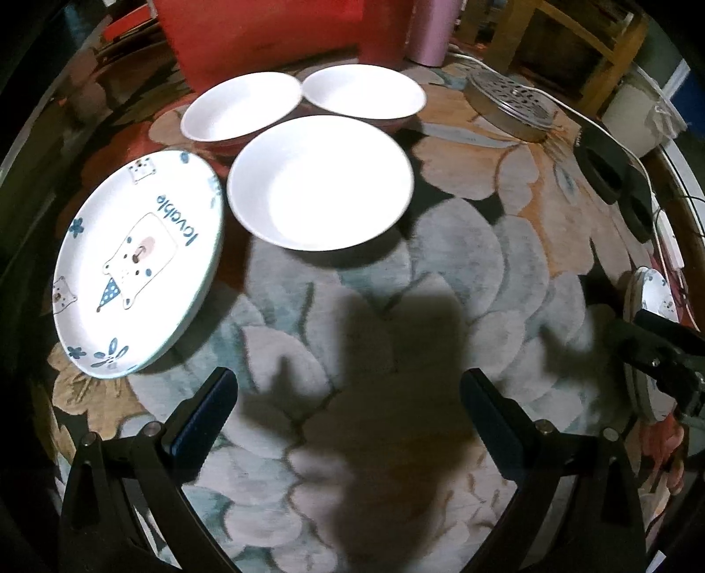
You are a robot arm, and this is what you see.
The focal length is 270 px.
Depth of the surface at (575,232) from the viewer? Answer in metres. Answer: ~0.222 m
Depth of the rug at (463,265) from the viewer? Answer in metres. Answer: ~0.196 m
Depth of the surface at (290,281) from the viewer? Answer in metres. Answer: ~0.182 m
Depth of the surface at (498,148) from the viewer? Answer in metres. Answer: ~0.246 m
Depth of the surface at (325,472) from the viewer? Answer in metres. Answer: ~0.147 m
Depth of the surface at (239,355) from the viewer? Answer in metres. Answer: ~0.164 m
